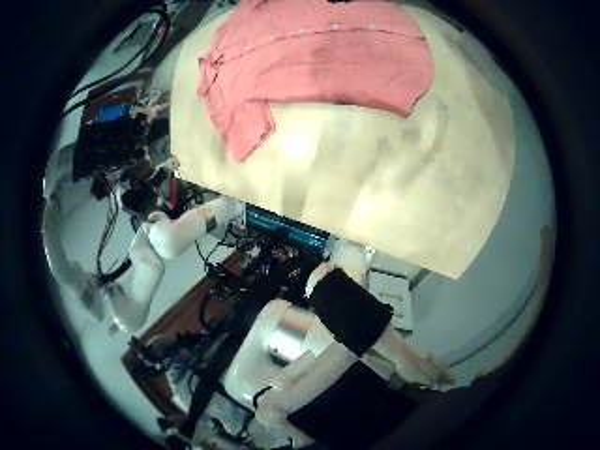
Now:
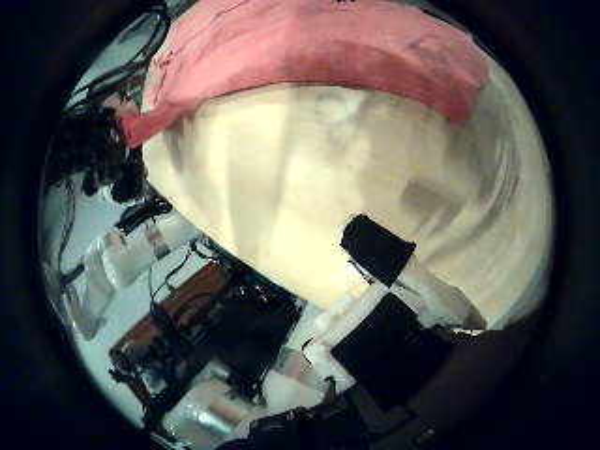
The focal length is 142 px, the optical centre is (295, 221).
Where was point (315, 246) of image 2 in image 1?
[343, 188]
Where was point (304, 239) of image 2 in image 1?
[337, 185]
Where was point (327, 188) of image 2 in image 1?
[347, 156]
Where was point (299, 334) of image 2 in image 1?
[336, 257]
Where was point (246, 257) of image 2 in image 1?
[293, 212]
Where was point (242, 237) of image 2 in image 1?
[293, 195]
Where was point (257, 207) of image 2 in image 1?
[308, 171]
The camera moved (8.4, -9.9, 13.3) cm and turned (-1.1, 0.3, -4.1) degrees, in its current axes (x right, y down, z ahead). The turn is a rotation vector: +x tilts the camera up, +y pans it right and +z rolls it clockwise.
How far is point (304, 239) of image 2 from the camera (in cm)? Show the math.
In image 1: (337, 185)
Lens distortion: small
Corrected for the turn = (337, 185) rotated by (1.1, -0.3, 4.1) degrees = (339, 185)
Disparity in y = 185 - 239 = -54 px
Pixels from centre = 185 - 221 = -36 px
Depth = (focal length · move down - pixels from centre · move ahead) / disparity = (142 · (-9.9) - (-36) · 13.3) / (-54) = (-1405.8 - (-478.8)) / (-54) = -927 / (-54) = 17.2 cm
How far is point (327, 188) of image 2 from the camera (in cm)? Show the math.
In image 1: (347, 156)
Lens distortion: too large to triangulate
Estimated depth ≈ 12.4 cm
